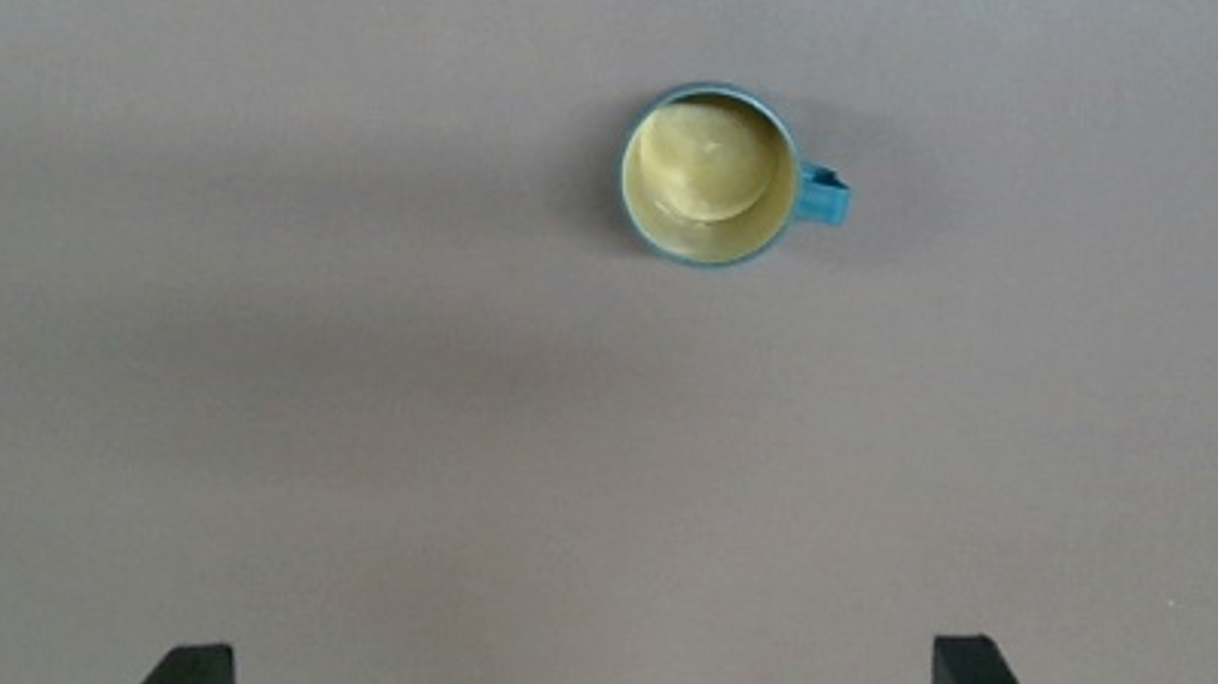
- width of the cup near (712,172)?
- approximately 9.4 cm
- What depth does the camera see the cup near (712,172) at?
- approximately 61.0 cm
